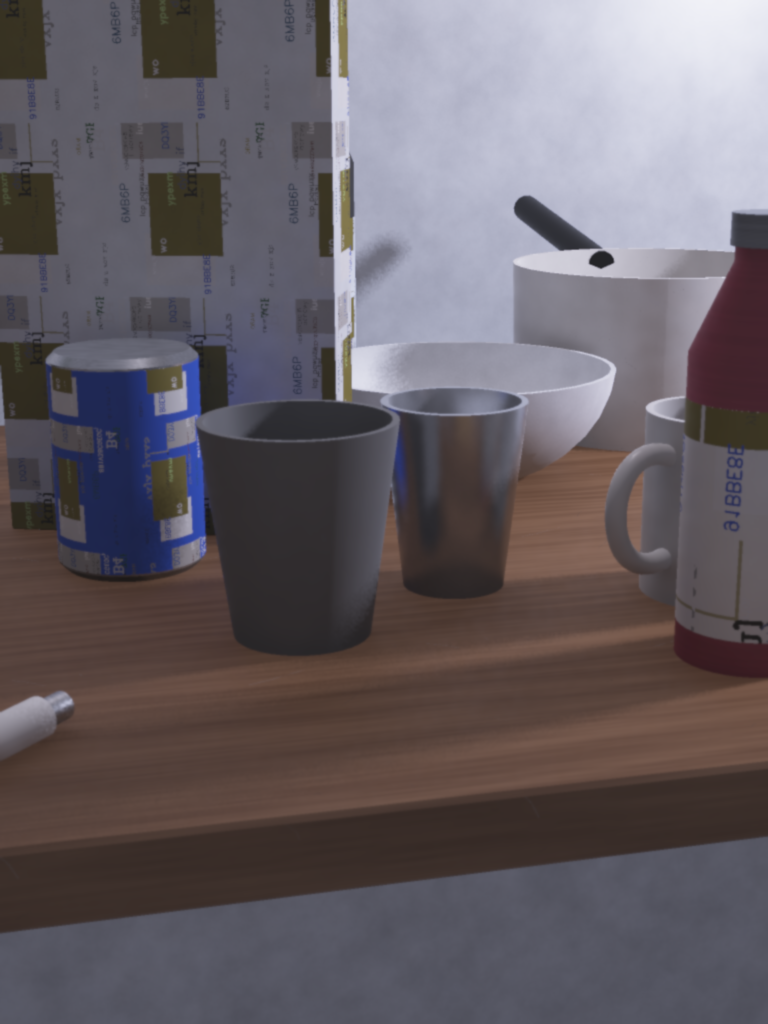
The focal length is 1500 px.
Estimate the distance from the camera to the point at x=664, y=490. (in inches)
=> 27
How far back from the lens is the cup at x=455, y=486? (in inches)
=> 27
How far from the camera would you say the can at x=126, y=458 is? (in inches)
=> 28
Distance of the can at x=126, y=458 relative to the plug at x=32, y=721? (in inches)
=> 8
